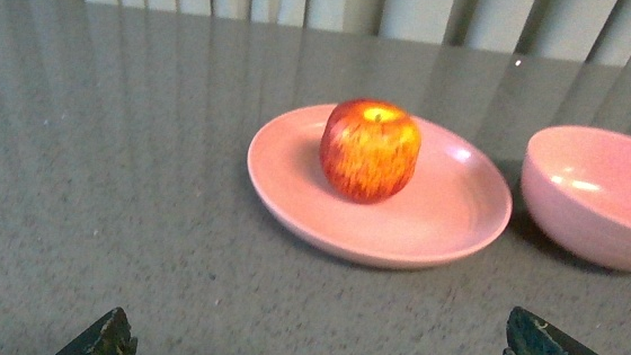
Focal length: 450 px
Query: If this picture were projected onto a translucent screen, which side would the plate near (452, 210) be on for someone watching from behind it: left or right?
Result: left
Query: Which image half, right or left, should the arm drop a lid in so it shares a side with the part of the bowl near (577, 167)?
Result: right
Query: Say someone nudges the bowl near (577, 167) straight toward the middle of the picture. Would it slide right or left?
Result: left
Query: If the gripper's lateral error is its position minus the apple's, with leftward positive in the camera view, is that error negative or positive?
Result: positive
